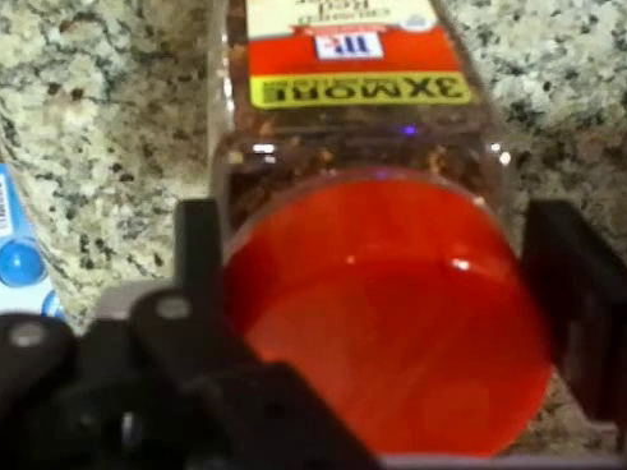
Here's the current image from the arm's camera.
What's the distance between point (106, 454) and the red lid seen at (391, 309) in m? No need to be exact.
0.05
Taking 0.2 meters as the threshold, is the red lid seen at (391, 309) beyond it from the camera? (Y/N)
N
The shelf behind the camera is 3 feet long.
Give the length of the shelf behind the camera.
3 feet
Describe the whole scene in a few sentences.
A clear plastic seasoning bottle with a red lid lies on a speckled granite surface, with its label upside down in the view. Black gripper jaws are on either side of the lid. Part of a blue and white object shows at the left edge.
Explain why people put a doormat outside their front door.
A doormat lets people wipe dirt and water off their shoes before going inside.
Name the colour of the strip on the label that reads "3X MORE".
The strip is yellow.
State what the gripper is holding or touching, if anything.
It's around the bottle's red lid, but contact isn't clear.
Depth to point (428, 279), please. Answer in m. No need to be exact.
0.15
